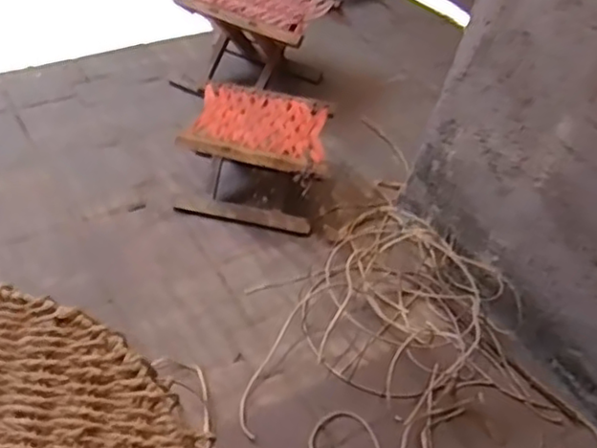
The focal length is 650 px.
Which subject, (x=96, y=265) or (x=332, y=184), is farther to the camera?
(x=332, y=184)

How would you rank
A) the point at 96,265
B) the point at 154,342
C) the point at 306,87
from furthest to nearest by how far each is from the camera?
1. the point at 306,87
2. the point at 96,265
3. the point at 154,342

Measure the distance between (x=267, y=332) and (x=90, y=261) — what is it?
0.365m

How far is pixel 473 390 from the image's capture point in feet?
3.759

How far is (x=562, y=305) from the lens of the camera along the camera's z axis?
3.920 feet

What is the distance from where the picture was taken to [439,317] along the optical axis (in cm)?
130.8

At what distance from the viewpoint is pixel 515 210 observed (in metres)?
1.219

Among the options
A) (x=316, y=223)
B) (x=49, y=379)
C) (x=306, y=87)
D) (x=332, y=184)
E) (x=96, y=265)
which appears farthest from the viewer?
(x=306, y=87)

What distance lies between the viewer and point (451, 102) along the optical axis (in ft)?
4.165

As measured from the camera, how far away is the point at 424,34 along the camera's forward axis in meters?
2.166

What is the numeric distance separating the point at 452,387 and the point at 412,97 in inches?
37.18

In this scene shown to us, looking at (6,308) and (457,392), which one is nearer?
(6,308)

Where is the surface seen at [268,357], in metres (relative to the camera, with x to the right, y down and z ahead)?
(-0.052, 0.225, 1.096)

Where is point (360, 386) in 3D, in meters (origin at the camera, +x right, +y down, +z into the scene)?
(0.103, 0.277, 1.130)

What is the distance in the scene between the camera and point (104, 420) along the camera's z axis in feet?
1.305

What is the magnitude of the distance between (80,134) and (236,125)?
0.454 metres

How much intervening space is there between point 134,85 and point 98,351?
1.374 m

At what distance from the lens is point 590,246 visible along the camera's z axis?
3.680ft

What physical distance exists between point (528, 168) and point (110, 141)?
0.913 metres

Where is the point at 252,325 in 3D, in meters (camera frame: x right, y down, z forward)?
(-0.085, 0.184, 1.172)

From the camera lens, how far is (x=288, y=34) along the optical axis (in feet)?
4.890

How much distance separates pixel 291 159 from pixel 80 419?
90.6 centimetres

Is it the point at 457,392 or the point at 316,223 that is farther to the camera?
the point at 316,223
